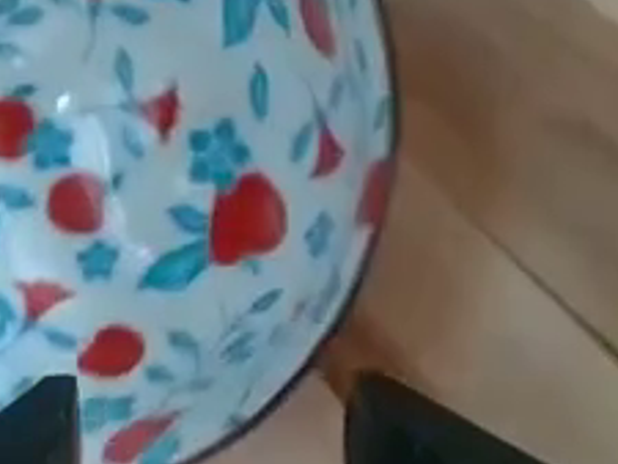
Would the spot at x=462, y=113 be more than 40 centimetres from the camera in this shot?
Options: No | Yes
No
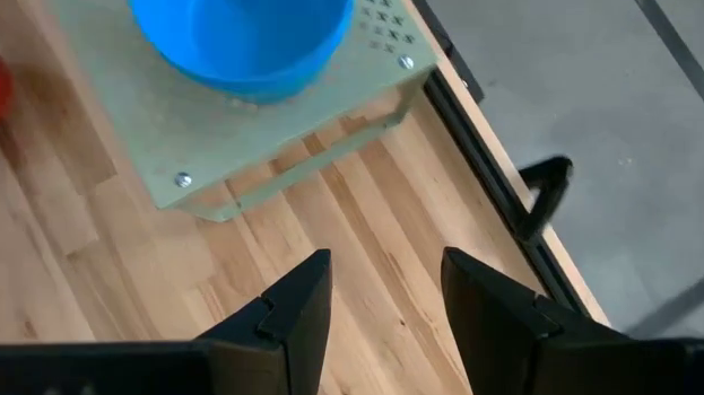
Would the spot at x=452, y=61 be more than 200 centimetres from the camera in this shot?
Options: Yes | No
No
